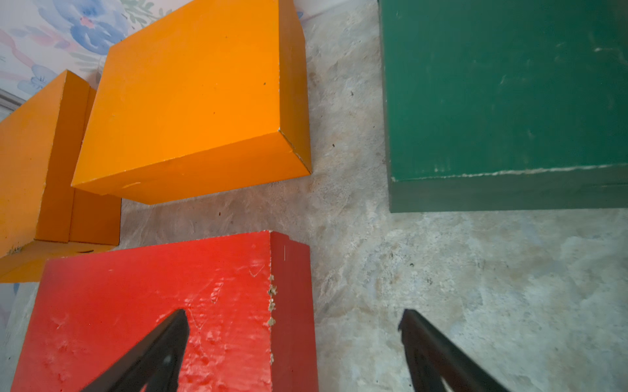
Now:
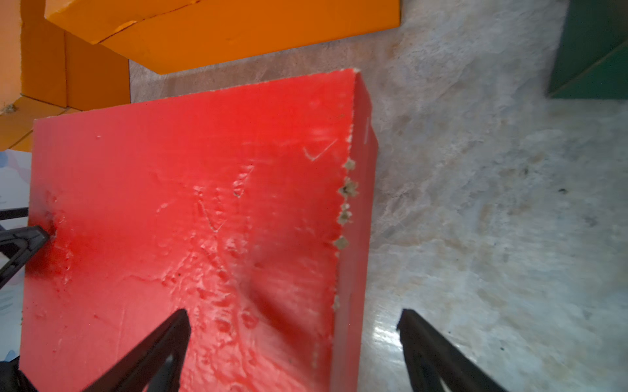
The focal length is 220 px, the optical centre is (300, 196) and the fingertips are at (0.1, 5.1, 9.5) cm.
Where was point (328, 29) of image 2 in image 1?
[269, 177]
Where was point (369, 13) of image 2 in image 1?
[291, 171]
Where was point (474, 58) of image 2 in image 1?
[352, 192]
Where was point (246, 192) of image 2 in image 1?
[219, 299]
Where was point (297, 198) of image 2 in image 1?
[247, 299]
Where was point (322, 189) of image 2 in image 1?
[259, 292]
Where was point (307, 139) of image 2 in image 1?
[250, 265]
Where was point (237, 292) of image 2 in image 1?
[215, 369]
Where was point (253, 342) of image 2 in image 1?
out of view
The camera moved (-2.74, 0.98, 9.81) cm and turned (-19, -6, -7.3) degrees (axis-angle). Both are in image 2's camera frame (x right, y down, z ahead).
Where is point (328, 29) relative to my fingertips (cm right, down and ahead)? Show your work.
Match in image 1: (269, 177)
Lens distortion: small, but non-square pixels can throw off triangulation
Depth by eye ≈ 20.2 cm
Right of the camera ≈ 2.6 cm
Down from the camera ≈ -14.3 cm
From the fingertips = (right, down, depth) - fingertips = (2.6, -14.3, 20.2) - (0.1, 5.1, 9.5) = (2.5, -19.4, 10.7) cm
Between the fingers? no
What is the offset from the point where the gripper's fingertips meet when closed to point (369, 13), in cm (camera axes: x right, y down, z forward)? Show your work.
Match in image 1: (291, 171)
Lens distortion: small, but non-square pixels can throw off triangulation
Depth by eye ≈ 17.8 cm
Right of the camera ≈ 5.7 cm
Down from the camera ≈ -13.8 cm
From the fingertips = (right, down, depth) - fingertips = (5.7, -13.8, 17.8) - (0.1, 5.1, 9.5) = (5.6, -18.9, 8.3) cm
Between the fingers? no
